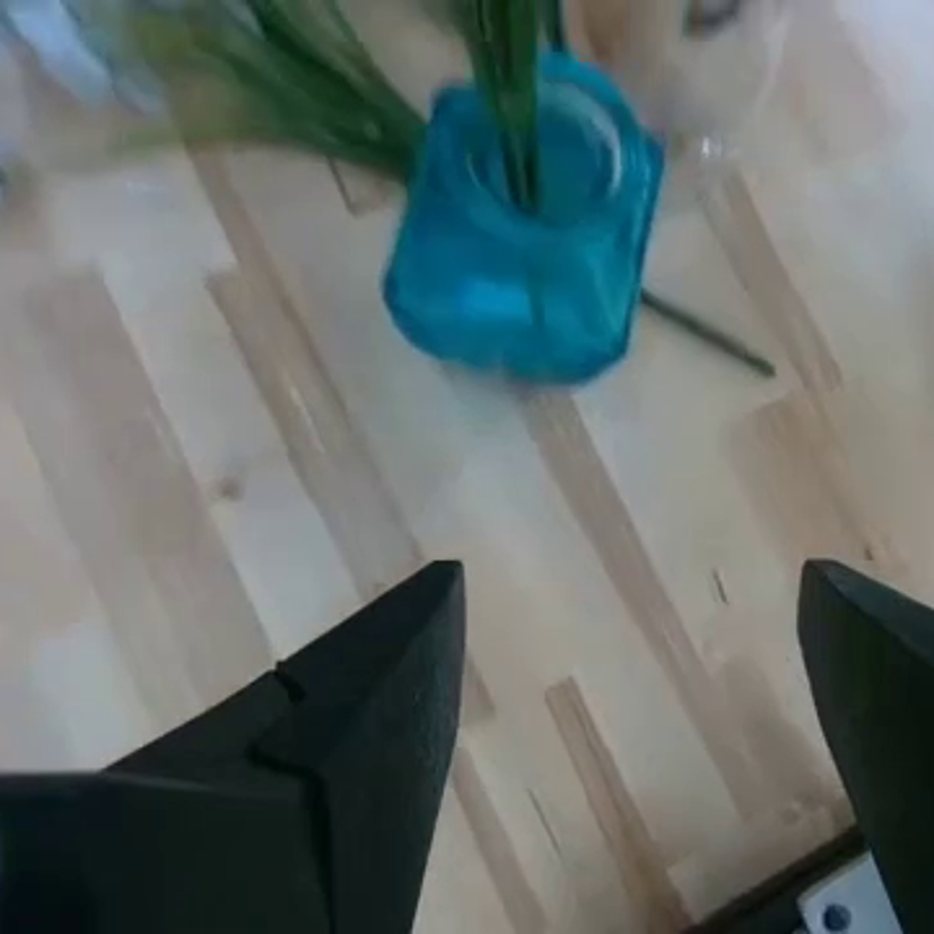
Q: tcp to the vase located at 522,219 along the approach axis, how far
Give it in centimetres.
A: 11.6 centimetres
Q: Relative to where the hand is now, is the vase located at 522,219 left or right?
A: left
